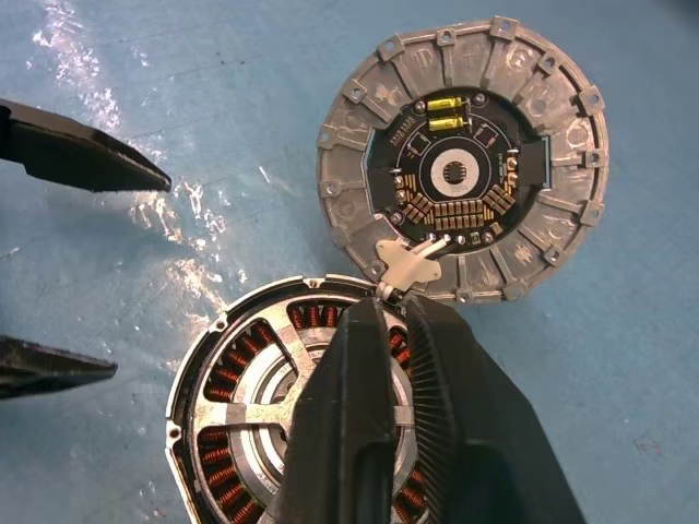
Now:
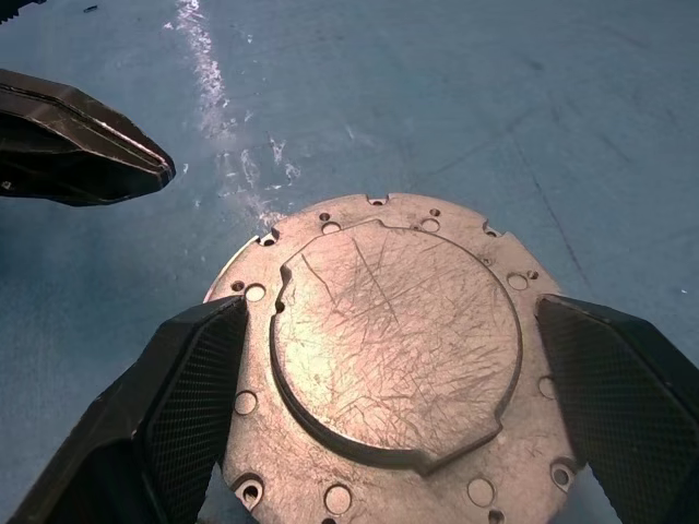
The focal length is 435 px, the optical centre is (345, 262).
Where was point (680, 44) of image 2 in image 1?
hidden
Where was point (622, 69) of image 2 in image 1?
hidden
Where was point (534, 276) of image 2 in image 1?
hidden
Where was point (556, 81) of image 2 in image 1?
hidden
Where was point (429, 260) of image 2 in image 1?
hidden
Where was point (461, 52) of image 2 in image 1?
hidden
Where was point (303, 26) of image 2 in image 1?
[201, 45]
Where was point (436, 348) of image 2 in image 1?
hidden
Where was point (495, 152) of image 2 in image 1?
hidden
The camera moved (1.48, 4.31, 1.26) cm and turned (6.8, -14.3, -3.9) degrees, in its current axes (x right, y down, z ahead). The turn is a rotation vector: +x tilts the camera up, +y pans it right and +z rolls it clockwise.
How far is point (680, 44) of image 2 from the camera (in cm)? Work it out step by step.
Same point in image 1: hidden, so can't triangulate
Depth: about 22.7 cm
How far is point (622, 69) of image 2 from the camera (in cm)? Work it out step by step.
Same point in image 1: hidden, so can't triangulate
Depth: about 21.9 cm
